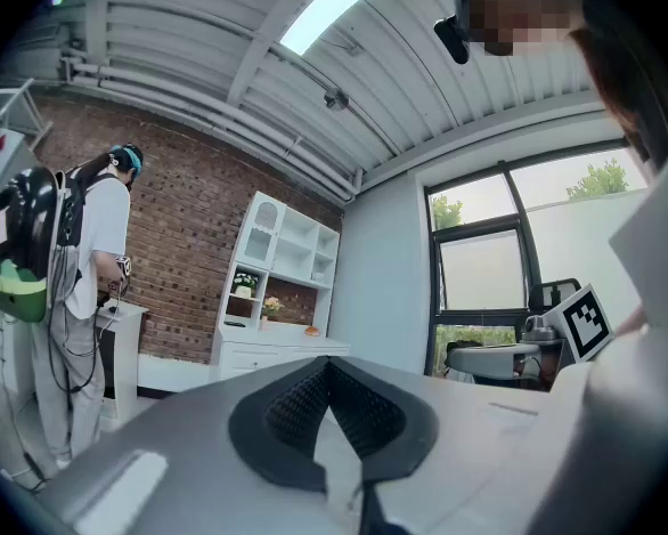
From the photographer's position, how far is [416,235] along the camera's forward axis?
1.652 metres

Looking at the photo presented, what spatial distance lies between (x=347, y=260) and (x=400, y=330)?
3.691 ft

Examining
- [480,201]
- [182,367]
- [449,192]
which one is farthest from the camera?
[449,192]

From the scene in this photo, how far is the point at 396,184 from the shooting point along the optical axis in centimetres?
206.1

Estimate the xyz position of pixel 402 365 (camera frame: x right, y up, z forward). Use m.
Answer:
(0.605, -0.847, 1.318)

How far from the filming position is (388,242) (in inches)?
74.06

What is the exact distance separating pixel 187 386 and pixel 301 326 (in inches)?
48.15

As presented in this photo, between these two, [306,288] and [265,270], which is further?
[306,288]

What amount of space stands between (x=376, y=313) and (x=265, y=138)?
7.116ft

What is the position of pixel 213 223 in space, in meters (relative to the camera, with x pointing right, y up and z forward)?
(-1.112, 0.424, 1.385)

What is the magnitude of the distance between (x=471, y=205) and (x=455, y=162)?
20.03 inches

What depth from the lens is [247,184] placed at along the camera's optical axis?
1652 millimetres

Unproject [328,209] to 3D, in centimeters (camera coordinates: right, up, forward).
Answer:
(-7.2, 84.7, 244.3)

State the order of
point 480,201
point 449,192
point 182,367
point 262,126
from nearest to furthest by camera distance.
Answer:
point 182,367 → point 262,126 → point 480,201 → point 449,192

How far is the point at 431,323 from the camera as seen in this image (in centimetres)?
148.0

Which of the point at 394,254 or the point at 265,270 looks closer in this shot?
the point at 265,270

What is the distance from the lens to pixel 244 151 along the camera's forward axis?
5.388 feet

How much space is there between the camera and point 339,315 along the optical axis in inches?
80.49

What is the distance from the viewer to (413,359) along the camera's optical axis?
127.6cm

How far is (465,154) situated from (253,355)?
2580 mm

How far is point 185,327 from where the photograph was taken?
1.112 metres

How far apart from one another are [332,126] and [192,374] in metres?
2.895

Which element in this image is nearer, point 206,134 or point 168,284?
point 168,284
